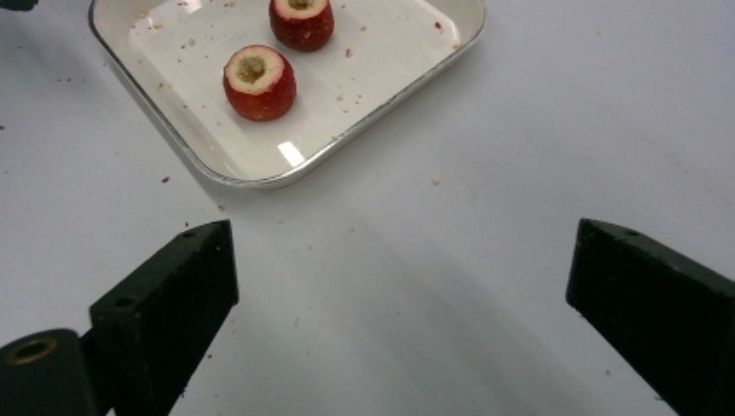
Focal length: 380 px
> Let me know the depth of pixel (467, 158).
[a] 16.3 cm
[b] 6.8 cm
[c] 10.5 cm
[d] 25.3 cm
a
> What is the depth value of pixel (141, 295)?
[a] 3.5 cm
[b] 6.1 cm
b
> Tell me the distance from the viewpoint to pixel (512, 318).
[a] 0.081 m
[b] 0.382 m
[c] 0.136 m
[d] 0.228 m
c
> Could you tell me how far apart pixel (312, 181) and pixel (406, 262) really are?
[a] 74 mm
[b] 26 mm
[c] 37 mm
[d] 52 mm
d
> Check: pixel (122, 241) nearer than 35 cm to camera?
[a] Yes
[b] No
a
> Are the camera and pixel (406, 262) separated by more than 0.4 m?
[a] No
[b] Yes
a
